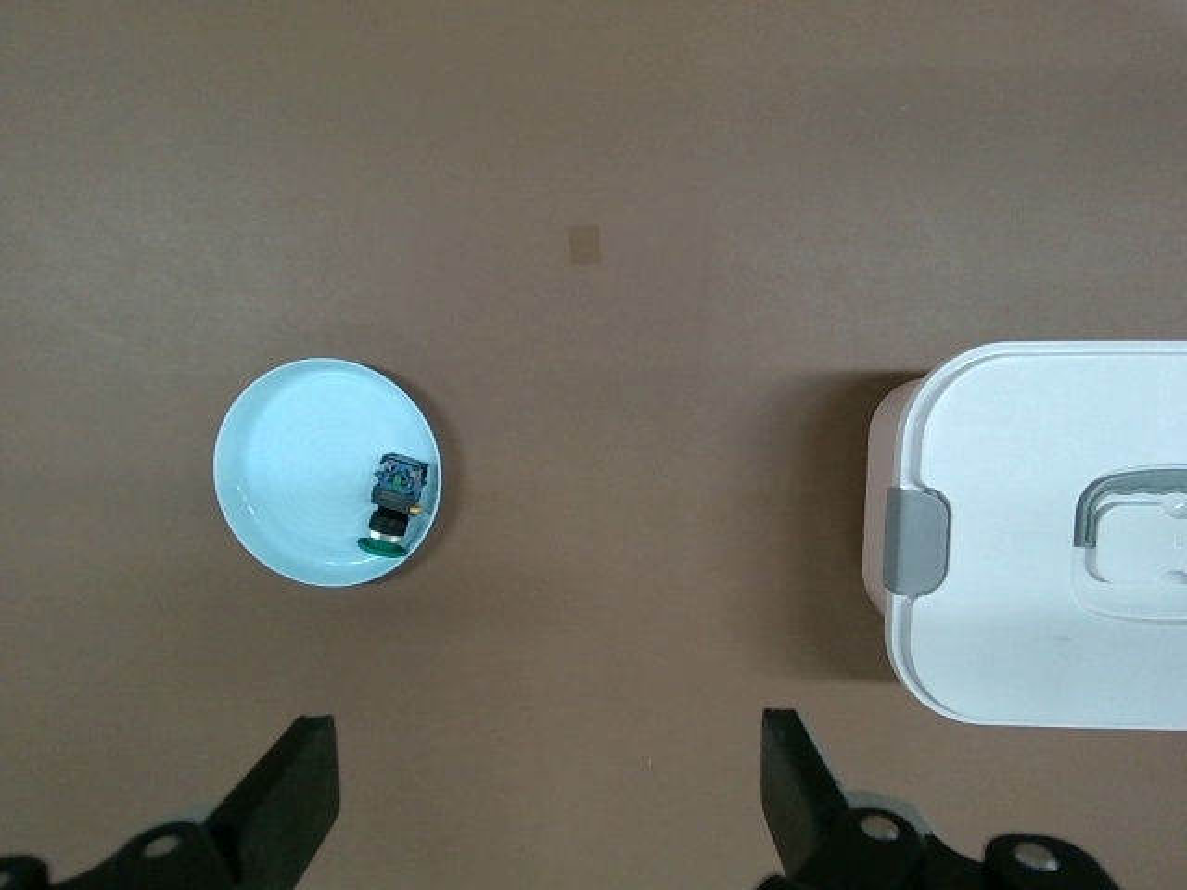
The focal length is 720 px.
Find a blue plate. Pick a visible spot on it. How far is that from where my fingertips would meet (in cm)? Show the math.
Where the fingertips would meet: pixel (554, 724), depth ≈ 16.4 cm
Blue plate: pixel (306, 434), depth ≈ 58.4 cm
Ahead = object depth - fingertip depth = 58.4 - 16.4 = 42.0 cm
Right of the fingertips ≈ -22.8 cm
Down from the fingertips ≈ -7.7 cm
Straight-line distance = √(ahead² + right² + down²) = √(42.0² + (-22.8)² + (-7.7)²) = 48.4 cm
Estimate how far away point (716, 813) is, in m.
0.614
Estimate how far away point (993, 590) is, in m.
0.430
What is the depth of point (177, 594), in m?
0.606
